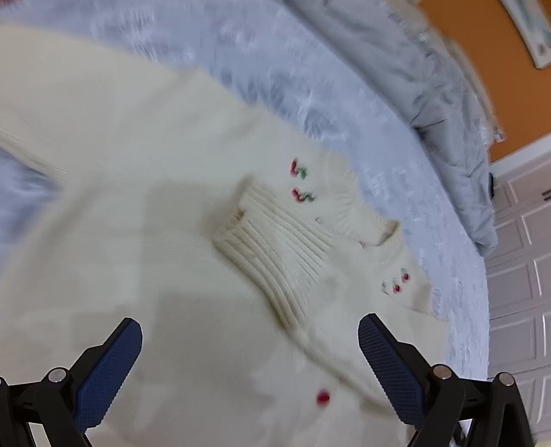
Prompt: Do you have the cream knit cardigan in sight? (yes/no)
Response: Yes.

